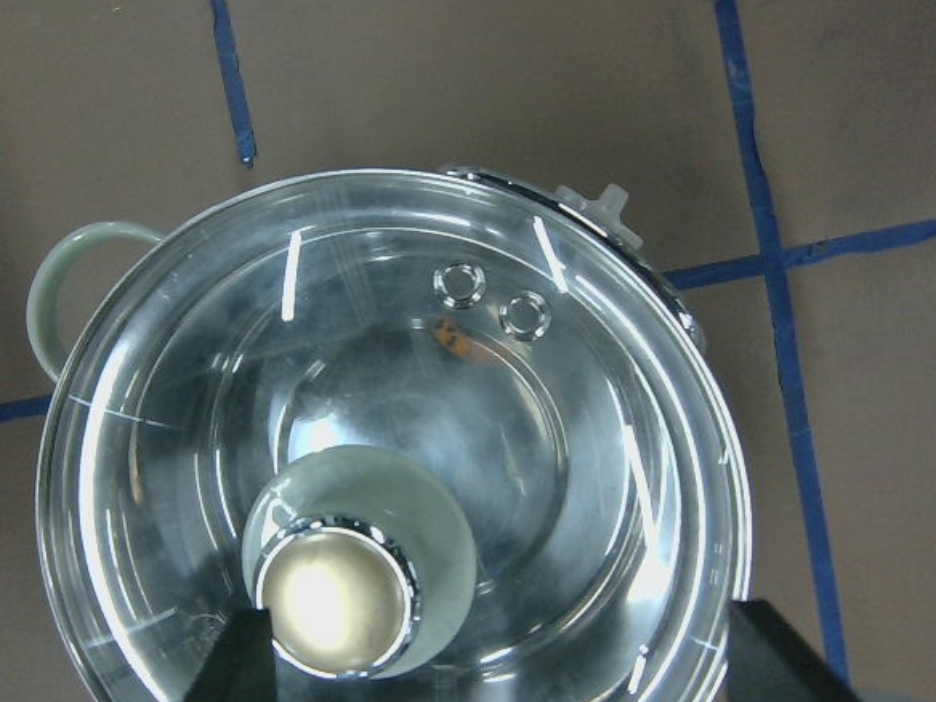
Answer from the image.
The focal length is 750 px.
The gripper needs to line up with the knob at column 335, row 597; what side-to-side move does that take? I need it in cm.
left by 3.8

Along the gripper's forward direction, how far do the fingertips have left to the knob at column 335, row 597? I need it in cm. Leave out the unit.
2.9

